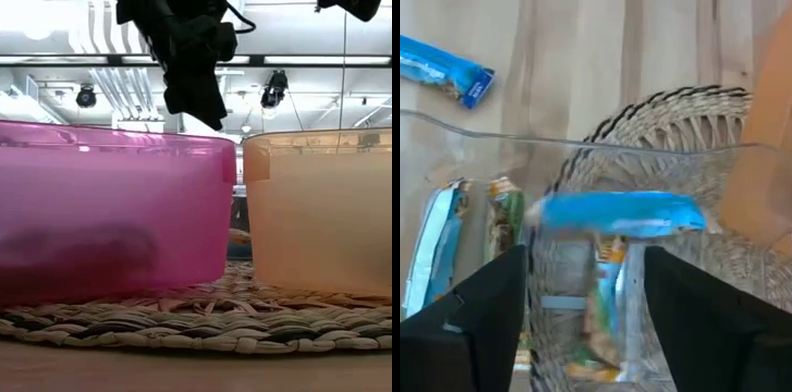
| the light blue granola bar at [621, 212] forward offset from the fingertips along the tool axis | 13.1 centimeters |
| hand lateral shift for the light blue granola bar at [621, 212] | 3.7 centimeters right |
